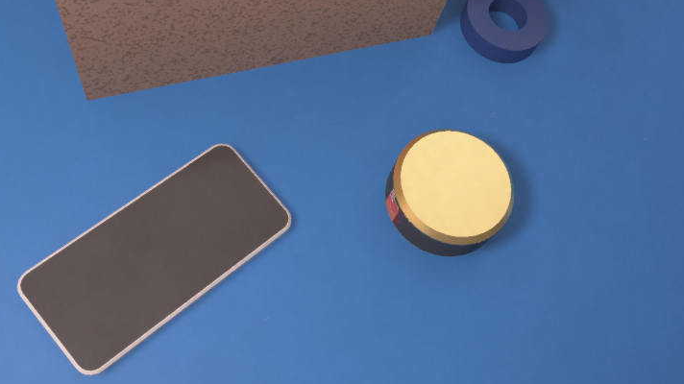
**is the phone at (153, 258) closer than 1000 mm to the camera
Yes or no?**
yes

**Give the depth of pixel (244, 106) relative to the camera. A rough figure will do.**
about 535 mm

**I need to know: is pixel (225, 65) over 340 mm from the camera? Yes or no?**
yes

**Please verify whether the lens is less than 300 mm from the can at (449, 192). Yes or no?**
no

**How far into the scene is pixel (45, 267), counting from the camera? A rough figure will do.**
about 463 mm

**Kindly provide the distance between the can at (449, 192) and pixel (91, 230). A rough figure will do.**
about 230 mm

